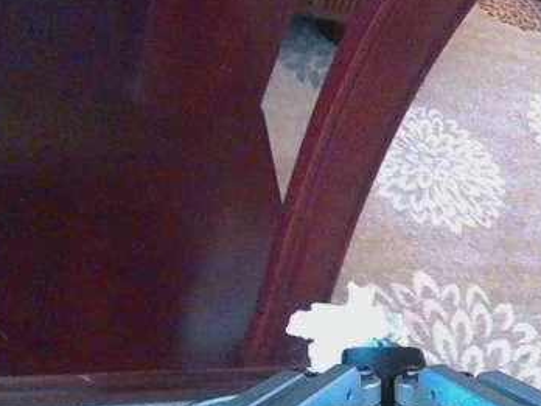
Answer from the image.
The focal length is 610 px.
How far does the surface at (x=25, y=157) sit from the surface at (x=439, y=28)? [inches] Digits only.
21.1

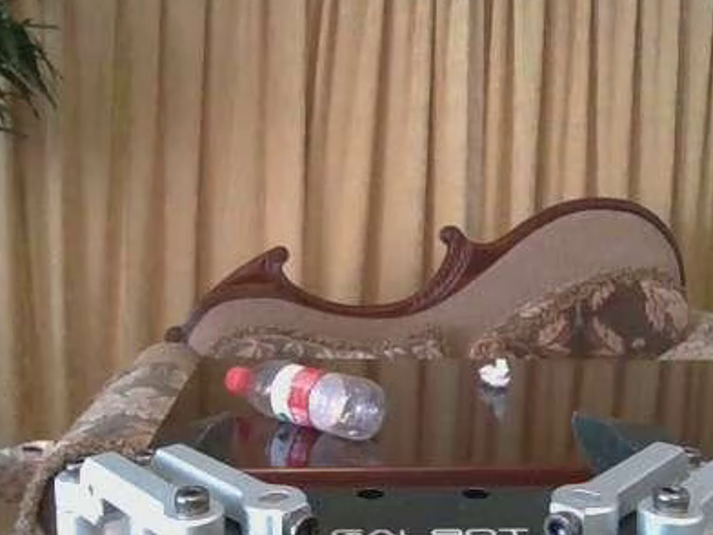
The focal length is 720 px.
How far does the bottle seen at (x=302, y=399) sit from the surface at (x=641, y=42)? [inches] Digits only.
105.3

